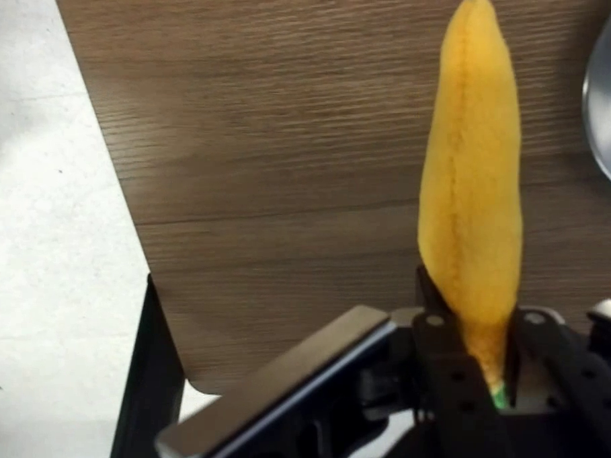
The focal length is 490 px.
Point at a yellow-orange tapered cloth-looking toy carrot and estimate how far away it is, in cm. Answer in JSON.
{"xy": [474, 167], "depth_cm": 13.2}
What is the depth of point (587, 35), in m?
0.240
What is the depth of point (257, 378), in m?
0.102
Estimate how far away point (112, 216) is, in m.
1.138
